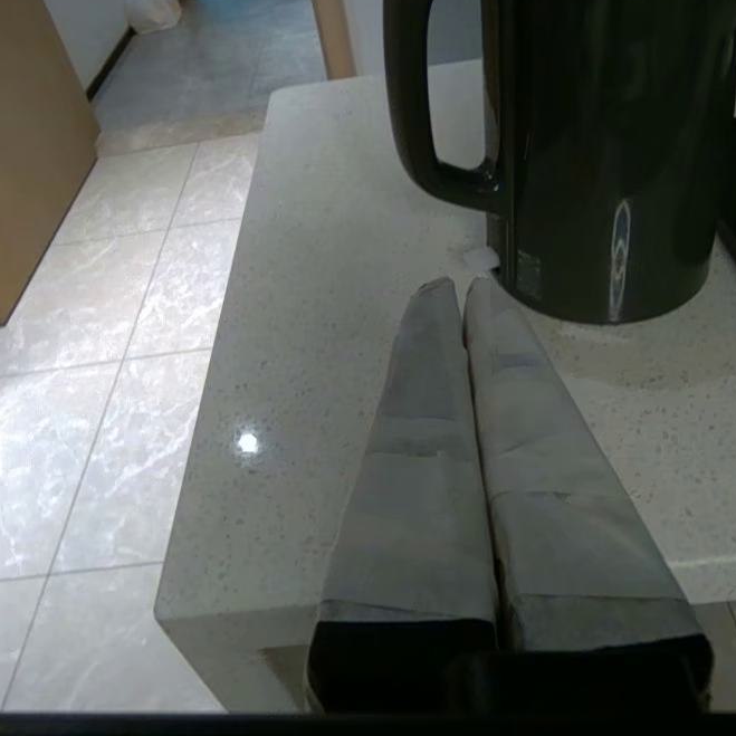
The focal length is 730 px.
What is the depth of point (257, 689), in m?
0.396
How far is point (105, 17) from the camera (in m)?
3.657
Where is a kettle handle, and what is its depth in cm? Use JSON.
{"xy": [474, 184], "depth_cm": 42.5}
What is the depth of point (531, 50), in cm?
37.3
